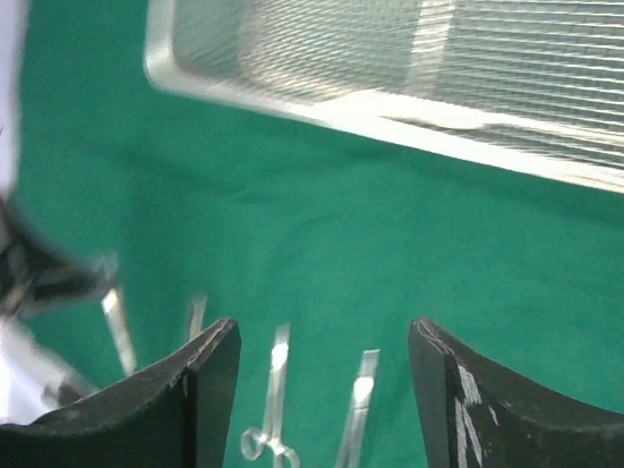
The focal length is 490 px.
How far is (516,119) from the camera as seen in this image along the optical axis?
265 millimetres

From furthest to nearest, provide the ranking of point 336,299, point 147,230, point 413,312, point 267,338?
1. point 147,230
2. point 267,338
3. point 336,299
4. point 413,312

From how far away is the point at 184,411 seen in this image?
8.9cm

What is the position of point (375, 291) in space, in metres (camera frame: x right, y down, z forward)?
(0.043, 0.039, 0.335)

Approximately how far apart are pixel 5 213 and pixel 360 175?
0.943 ft

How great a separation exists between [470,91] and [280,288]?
0.203 m

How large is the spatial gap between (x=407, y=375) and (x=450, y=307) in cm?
5.9

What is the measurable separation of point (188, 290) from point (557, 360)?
0.319 m

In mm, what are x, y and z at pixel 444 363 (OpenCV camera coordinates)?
(28, 27, 102)

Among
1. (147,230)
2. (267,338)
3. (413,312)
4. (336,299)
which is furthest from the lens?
(147,230)

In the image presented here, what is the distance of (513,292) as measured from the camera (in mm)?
277

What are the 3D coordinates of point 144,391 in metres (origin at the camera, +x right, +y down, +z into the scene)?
(-0.028, 0.026, 0.082)

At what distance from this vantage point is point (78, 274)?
17.26 inches

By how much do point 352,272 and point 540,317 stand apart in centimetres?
12.7

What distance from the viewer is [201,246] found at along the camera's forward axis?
0.444 meters

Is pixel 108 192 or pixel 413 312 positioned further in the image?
pixel 108 192

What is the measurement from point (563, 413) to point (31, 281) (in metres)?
0.432

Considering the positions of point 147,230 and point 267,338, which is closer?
point 267,338

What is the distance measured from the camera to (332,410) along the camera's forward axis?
0.370 metres

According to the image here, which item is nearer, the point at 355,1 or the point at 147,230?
the point at 355,1

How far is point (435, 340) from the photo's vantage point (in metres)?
0.111

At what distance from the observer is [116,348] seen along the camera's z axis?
21.65 inches

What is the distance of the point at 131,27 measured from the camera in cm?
47.8
